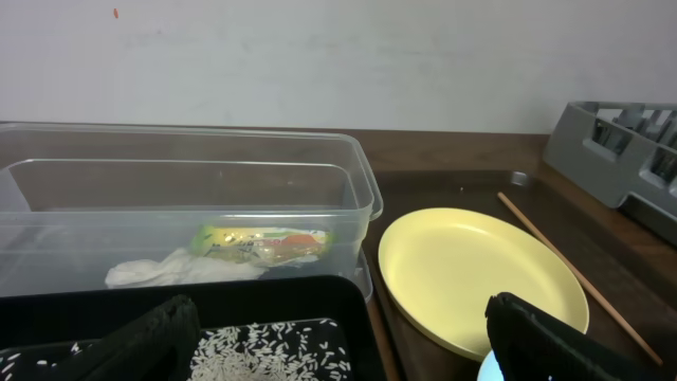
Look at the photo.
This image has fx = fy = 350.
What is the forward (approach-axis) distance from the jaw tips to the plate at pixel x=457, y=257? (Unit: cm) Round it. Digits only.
21
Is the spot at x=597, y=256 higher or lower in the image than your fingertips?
higher
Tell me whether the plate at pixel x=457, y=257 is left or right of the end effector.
right
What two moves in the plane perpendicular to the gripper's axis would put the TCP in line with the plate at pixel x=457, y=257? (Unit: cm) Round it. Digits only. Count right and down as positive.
12, 14
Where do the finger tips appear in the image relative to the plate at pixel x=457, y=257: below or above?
below
